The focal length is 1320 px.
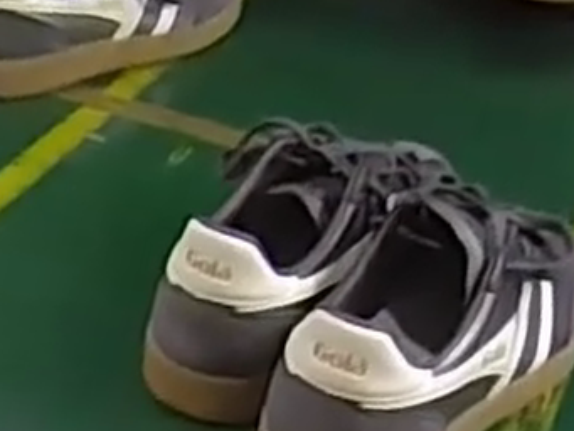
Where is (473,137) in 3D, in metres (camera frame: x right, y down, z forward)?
(0.159, -0.067, 1.122)

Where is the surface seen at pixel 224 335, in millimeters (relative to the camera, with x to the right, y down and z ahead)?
(-30, 58, 634)

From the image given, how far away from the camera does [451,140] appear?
111.6cm

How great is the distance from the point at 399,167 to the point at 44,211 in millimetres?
228

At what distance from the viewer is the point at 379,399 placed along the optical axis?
1.919ft

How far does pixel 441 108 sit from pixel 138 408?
0.528 metres

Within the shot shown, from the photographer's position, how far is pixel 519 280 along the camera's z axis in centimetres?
67.2

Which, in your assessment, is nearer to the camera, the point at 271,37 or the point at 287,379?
the point at 287,379

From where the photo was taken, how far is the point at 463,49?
1.197 meters

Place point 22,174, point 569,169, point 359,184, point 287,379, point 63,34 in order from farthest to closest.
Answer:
point 569,169
point 63,34
point 22,174
point 359,184
point 287,379

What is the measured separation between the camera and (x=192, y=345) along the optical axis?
2.095 ft

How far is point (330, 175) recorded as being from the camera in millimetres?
733

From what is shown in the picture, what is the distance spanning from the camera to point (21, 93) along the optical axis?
0.971 metres

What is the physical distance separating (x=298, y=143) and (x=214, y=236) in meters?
0.109

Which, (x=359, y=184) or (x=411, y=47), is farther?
(x=411, y=47)

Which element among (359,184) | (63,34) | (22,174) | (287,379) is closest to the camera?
(287,379)

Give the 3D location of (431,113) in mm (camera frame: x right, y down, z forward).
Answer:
(125, -88, 1135)

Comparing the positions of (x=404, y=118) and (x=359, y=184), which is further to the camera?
(x=404, y=118)

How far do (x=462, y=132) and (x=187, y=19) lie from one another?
0.255 metres

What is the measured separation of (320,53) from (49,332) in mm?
502

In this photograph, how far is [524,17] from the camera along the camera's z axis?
1.220 meters

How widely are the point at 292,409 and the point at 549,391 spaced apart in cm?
18.3

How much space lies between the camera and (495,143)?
1.120 m
